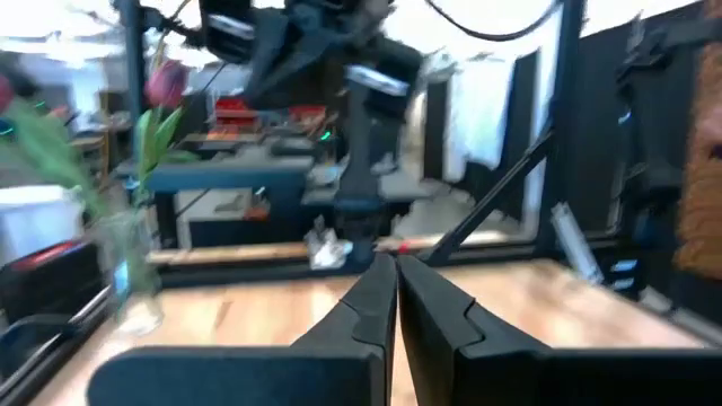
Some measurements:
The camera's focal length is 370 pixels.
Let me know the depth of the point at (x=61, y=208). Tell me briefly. About 7.7 feet.
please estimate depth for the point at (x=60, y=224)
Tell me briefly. About 7.8 feet from the camera.
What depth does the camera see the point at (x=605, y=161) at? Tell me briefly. Roughly 8.2 feet.
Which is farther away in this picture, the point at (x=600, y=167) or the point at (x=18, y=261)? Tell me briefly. Probably the point at (x=600, y=167).
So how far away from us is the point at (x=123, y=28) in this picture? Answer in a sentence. I'd say 2.7 feet.
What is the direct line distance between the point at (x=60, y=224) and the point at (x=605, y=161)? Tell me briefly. 12.1 feet or so.
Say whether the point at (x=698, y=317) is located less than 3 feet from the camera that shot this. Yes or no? No.
